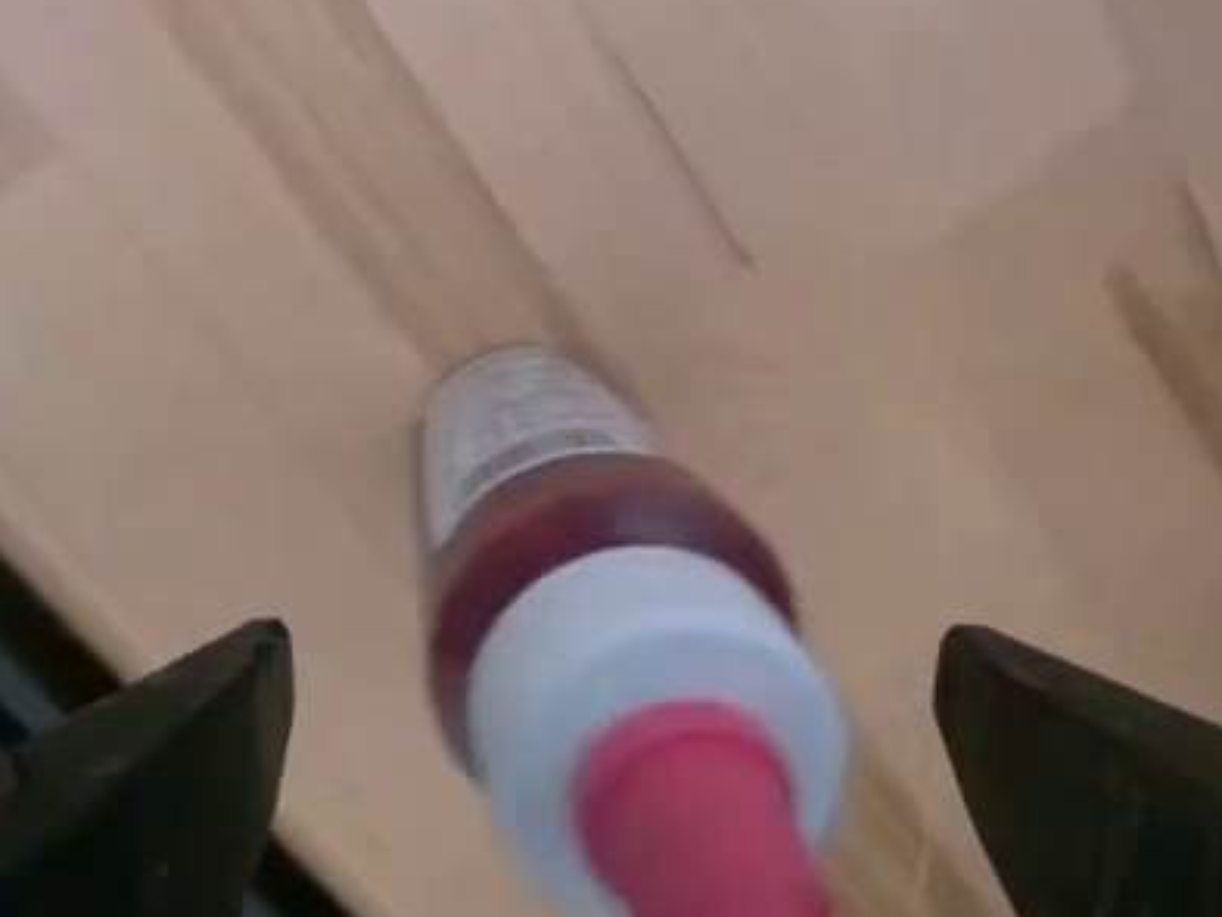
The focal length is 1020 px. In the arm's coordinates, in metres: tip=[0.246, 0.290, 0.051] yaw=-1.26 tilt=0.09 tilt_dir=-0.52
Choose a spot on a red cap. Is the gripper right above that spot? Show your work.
Red cap: pixel (698, 847)
Where the gripper would land: (640, 665)
Gap right in the picture ≈ -0.003 m
Gap up in the picture ≈ 0.007 m (measured in the arm's xy plane; from this camera angle, the point appears below the landing spot)
Picture right, in the arm's axes = (cos(yaw), sin(yaw)) = (cos(-1.26), sin(-1.26)) = (0.306, -0.952)
Picture up, in the arm's axes = (-sin(yaw), cos(yaw)) = (0.952, 0.306)
Move = gap right · picture right + gap up · picture up = -0.003 · (0.306, -0.952) + 0.007 · (0.952, 0.306) = (0.006, 0.005) m
Goal = tip + move = (0.246, 0.290) + (0.006, 0.005) = (0.252, 0.295) m
Distance to move = √(0.006² + 0.005²) = 0.008 m
Lined up (within 0.02 m)? 0.008 < 0.02, so yes
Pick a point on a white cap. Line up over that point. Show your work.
White cap: pixel (642, 629)
Where the gripper would land: (640, 665)
Gap right in the picture ≈ -0.004 m
Gap up in the picture ≈ 0.017 m
Picture right, in the arm's axes = (cos(yaw), sin(yaw)) = (cos(-1.26), sin(-1.26)) = (0.306, -0.952)
Picture up, in the arm's axes = (-sin(yaw), cos(yaw)) = (0.952, 0.306)
Move = gap right · picture right + gap up · picture up = -0.004 · (0.306, -0.952) + 0.017 · (0.952, 0.306) = (0.015, 0.009) m
Goal = tip + move = (0.246, 0.290) + (0.015, 0.009) = (0.261, 0.299) m
Distance to move = √(0.015² + 0.009²) = 0.017 m
Already lined up (within 0.02 m)? 0.017 < 0.02, so yes
